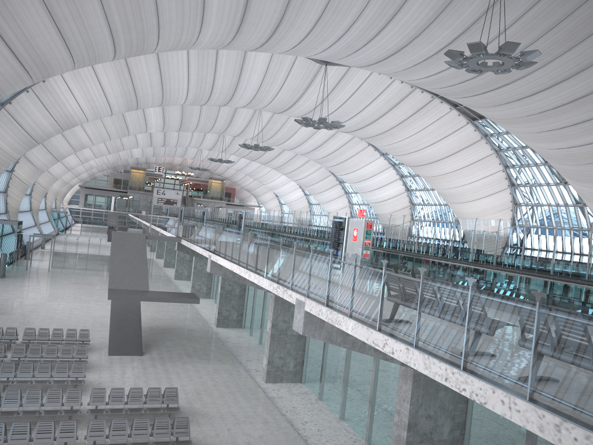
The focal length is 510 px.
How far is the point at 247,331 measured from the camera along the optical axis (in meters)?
29.6

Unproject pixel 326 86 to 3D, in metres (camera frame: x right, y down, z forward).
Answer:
(2.56, -11.48, 43.24)

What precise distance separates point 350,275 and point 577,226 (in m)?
6.49

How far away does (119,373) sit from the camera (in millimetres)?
19722

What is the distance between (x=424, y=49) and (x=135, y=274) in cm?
1995

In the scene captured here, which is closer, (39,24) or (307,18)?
(39,24)

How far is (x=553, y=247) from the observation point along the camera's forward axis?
12.4m

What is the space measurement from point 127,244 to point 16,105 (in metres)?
17.8

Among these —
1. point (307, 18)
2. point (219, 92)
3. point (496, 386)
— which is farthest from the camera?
point (219, 92)

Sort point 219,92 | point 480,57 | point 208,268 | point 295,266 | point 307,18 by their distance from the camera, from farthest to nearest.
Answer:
point 219,92, point 307,18, point 480,57, point 208,268, point 295,266

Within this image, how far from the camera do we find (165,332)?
89.1ft

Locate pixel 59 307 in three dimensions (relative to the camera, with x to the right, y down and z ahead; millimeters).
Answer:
(-14016, 5049, 30353)

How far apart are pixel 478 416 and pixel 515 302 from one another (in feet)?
24.8

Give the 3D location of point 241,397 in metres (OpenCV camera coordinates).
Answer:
(-1.98, 6.31, 18.56)

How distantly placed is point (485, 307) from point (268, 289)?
303 inches

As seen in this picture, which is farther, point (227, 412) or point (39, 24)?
point (39, 24)

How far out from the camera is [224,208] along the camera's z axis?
47517 millimetres

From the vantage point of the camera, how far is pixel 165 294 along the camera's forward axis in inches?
849

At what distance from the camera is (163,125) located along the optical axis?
60.2 meters

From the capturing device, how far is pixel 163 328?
27892 mm

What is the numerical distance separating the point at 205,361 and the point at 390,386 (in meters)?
10.1

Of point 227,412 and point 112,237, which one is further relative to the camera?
point 112,237

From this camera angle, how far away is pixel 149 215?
50008 mm
